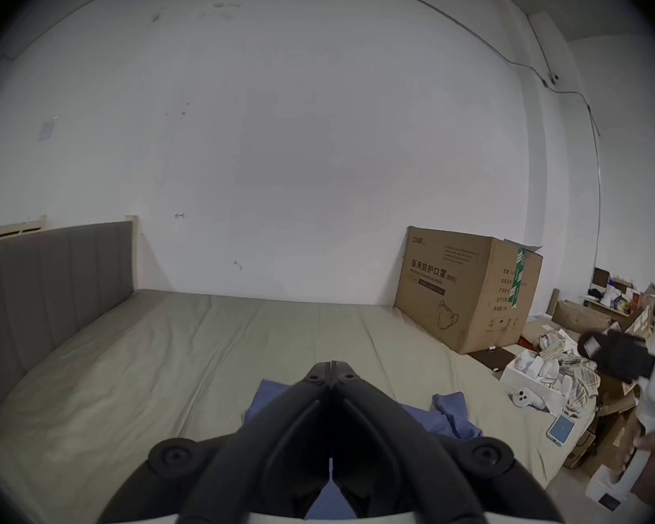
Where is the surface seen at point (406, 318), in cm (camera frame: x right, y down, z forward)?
(43.0, 30.4, 115.3)

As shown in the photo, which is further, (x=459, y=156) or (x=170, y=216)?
(x=459, y=156)

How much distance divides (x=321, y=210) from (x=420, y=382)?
900mm

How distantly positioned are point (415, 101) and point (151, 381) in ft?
5.983

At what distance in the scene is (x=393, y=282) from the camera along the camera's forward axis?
1339 millimetres

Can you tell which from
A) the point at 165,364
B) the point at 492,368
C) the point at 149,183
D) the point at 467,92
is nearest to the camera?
the point at 165,364

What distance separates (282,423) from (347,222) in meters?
1.170

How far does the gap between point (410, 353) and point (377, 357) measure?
151mm

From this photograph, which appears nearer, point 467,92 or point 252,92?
point 252,92

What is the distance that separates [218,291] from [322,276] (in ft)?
1.844

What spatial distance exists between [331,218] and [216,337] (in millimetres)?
788

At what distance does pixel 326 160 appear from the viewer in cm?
110.4

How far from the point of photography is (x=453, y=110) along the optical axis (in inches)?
48.10

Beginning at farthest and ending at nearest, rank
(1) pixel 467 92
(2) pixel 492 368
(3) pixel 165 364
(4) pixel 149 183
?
(1) pixel 467 92 → (4) pixel 149 183 → (2) pixel 492 368 → (3) pixel 165 364

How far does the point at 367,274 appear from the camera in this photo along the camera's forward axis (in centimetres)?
128.1

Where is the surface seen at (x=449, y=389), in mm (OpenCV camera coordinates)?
(376, 388, 557)

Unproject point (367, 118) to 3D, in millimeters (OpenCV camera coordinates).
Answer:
(224, -811, 1107)

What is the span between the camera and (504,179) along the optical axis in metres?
1.454

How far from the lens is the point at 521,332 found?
2.936 feet

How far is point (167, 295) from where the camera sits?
36.60 inches

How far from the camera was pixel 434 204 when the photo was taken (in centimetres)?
131.0

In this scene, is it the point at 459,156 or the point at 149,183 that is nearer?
the point at 149,183

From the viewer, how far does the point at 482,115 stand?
1.290m
